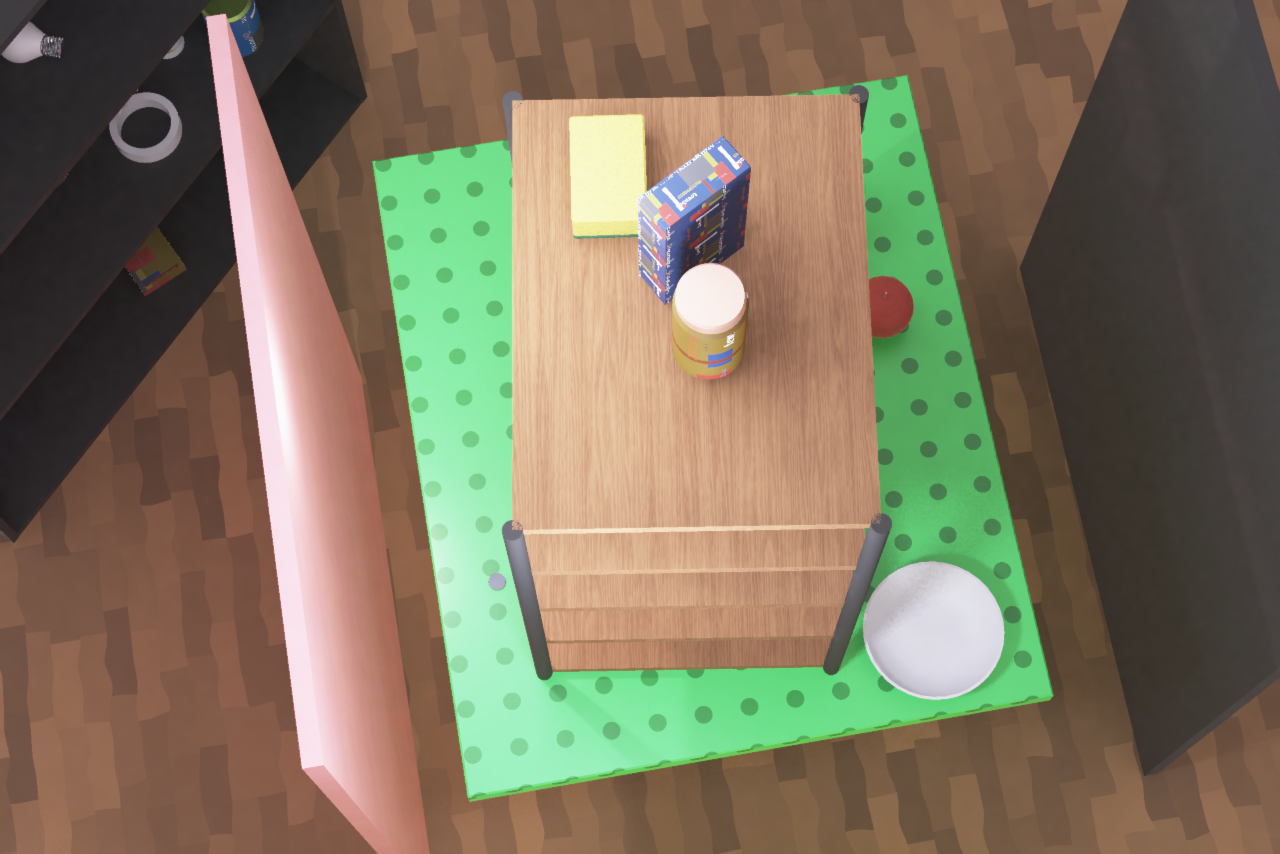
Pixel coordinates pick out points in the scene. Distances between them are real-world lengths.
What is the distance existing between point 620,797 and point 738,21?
1250mm

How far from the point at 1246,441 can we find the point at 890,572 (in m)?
0.419

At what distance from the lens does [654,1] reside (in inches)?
141.85

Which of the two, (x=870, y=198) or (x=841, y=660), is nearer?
(x=841, y=660)

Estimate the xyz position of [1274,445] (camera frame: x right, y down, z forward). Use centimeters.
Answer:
(67.7, 2.0, 240.2)

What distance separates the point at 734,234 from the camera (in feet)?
6.475

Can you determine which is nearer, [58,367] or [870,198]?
[870,198]

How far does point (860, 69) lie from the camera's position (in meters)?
3.563

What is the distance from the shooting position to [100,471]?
336.3cm

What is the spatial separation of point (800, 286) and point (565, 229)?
218 mm

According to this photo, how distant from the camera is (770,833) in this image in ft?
10.462

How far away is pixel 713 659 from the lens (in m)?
2.487

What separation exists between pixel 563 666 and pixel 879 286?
22.13 inches

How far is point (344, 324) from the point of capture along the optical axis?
11.267 feet

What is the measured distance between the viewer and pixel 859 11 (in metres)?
3.595

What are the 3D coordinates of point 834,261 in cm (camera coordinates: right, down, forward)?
(17.4, -14.8, 201.5)

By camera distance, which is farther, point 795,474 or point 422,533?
point 422,533

